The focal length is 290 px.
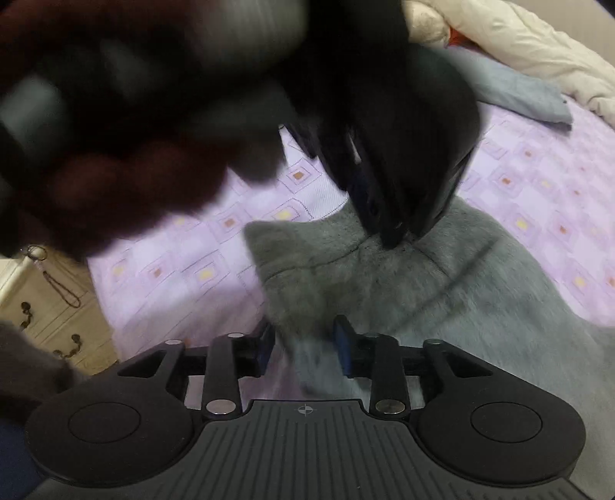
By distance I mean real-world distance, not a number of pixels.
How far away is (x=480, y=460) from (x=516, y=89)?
19.77 inches

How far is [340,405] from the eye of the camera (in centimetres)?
5.9

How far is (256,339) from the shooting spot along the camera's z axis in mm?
98

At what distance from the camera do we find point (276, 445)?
0.046m

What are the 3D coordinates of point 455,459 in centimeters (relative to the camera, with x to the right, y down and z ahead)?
(2.8, 3.7, 3.9)

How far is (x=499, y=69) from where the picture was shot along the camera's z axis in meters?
0.319

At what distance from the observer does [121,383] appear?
0.059 metres

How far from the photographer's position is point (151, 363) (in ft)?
0.251

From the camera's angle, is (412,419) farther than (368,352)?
No

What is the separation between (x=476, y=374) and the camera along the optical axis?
7.0 centimetres

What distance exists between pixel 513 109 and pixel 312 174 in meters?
0.326

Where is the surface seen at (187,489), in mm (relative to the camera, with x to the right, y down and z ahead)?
(-20, 38, 33)

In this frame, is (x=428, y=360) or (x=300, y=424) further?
(x=428, y=360)

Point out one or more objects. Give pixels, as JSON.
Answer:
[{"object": "cream quilt", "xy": [531, 42]}]

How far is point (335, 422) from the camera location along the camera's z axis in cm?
5.3

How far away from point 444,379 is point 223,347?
0.067 meters

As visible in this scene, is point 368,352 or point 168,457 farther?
point 368,352

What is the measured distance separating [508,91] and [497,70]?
58 millimetres
